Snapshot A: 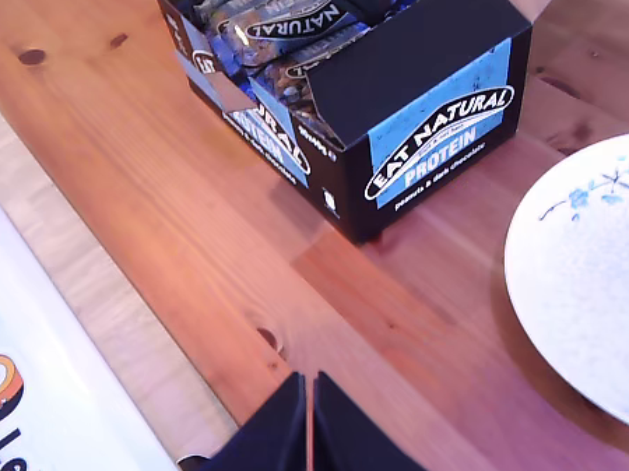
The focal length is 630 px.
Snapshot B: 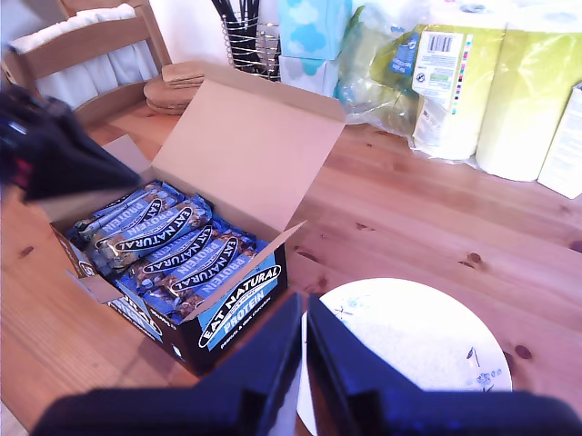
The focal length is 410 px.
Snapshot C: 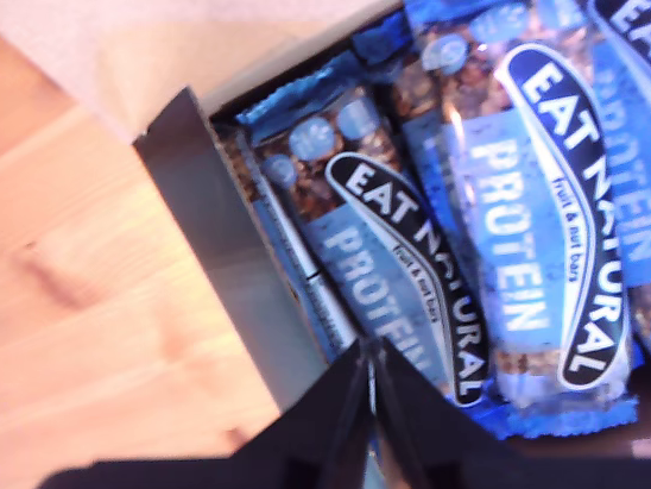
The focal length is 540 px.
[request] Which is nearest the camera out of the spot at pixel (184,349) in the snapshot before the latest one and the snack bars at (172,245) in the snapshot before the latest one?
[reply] The spot at pixel (184,349) in the snapshot before the latest one.
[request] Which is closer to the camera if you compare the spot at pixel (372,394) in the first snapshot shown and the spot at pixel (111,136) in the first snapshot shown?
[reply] The spot at pixel (372,394) in the first snapshot shown.
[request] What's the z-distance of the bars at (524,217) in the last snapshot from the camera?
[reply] ~14 centimetres.
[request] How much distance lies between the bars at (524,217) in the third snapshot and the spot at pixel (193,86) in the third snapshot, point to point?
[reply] ~9 centimetres.
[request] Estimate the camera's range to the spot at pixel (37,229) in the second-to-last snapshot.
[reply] ~60 centimetres.
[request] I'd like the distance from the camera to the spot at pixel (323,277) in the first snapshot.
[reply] ~40 centimetres.
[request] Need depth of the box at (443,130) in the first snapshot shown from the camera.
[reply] ~38 centimetres.
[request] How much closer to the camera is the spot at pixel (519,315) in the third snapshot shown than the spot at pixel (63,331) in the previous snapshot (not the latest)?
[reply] 31 centimetres.
